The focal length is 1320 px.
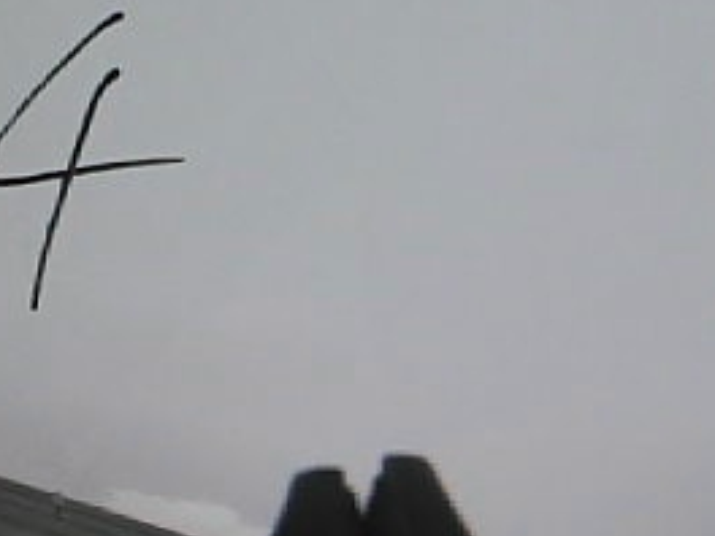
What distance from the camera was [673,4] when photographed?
12.82 inches

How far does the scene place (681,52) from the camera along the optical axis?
0.322 m

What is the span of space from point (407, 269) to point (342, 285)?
1.9 centimetres

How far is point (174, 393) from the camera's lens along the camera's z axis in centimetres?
37.2

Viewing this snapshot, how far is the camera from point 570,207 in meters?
0.327

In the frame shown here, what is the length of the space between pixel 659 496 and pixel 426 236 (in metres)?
0.089

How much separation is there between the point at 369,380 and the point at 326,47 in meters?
0.098

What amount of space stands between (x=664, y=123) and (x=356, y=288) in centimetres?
9.1

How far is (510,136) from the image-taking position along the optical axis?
1.115ft

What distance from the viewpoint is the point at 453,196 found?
0.344 m

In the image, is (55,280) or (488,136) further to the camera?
(55,280)

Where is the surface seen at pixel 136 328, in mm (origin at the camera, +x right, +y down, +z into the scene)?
(-64, 17, 383)

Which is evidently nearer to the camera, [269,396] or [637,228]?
[637,228]

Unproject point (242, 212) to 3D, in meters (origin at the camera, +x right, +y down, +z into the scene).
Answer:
(-0.033, -0.016, 0.376)

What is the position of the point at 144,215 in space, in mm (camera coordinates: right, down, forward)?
(-63, -16, 393)

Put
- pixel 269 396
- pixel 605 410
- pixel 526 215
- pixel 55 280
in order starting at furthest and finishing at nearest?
pixel 55 280, pixel 269 396, pixel 526 215, pixel 605 410

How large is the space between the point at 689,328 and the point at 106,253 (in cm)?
17.7

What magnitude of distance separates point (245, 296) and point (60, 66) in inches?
4.47

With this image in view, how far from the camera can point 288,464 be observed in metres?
0.348

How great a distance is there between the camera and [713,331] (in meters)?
0.303

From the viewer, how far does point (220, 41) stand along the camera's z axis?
396mm

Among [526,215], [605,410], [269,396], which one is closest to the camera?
[605,410]
